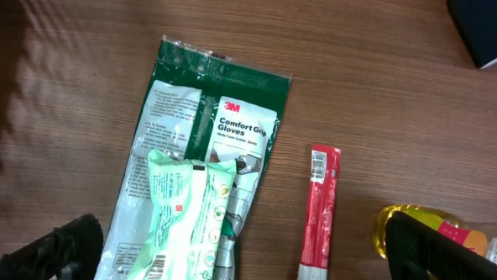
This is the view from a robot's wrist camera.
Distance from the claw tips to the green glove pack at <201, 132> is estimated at 18.2 centimetres.
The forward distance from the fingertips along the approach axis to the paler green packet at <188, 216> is 10.9 centimetres.
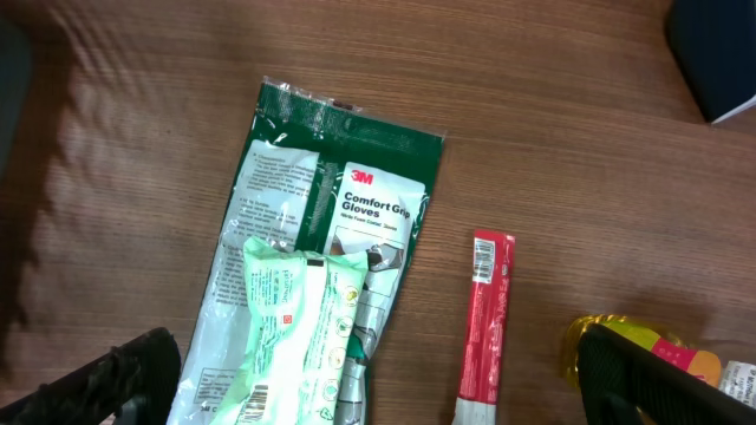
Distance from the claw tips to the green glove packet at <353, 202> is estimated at 18.1 centimetres.
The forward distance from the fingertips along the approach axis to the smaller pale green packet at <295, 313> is 11.3 centimetres.
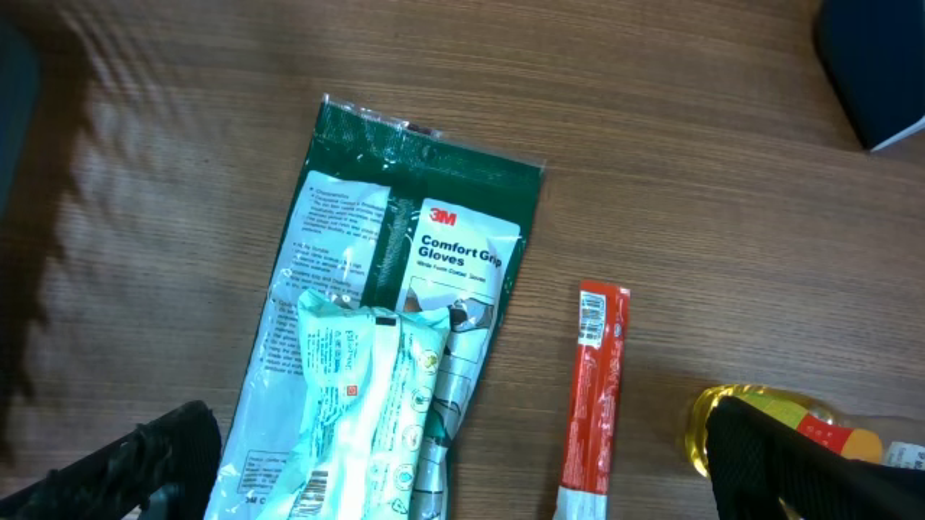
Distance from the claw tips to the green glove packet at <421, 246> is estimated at 18.2 centimetres.
